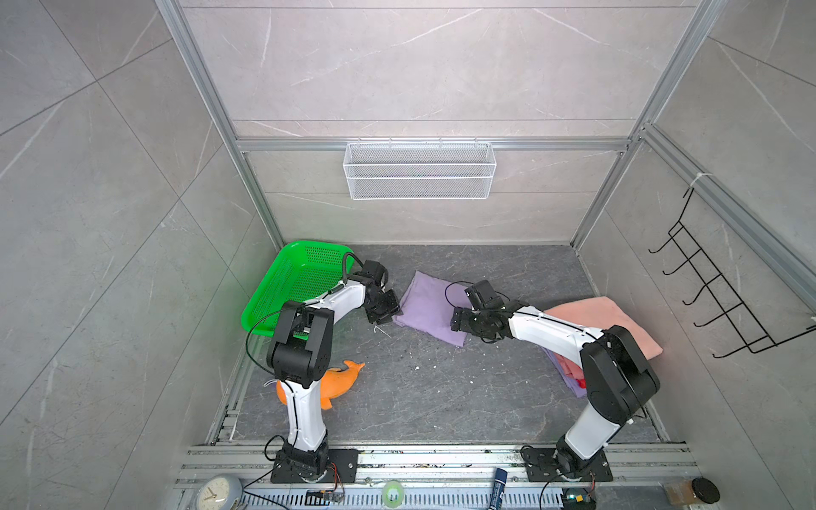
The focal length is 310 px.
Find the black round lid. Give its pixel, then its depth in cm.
(706, 491), 63.1 cm
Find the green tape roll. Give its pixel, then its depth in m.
(391, 484), 0.723 m
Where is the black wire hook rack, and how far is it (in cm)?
(735, 315), 65.0 cm
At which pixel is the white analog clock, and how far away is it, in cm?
(219, 491), 68.4 cm
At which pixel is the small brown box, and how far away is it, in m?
(679, 492), 0.677 m
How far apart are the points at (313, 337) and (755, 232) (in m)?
0.85
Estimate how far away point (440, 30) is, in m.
0.73
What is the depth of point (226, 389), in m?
0.92
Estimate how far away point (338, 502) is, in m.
0.70
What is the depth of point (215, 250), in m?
0.87
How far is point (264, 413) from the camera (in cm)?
83.5
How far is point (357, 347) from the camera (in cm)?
95.3
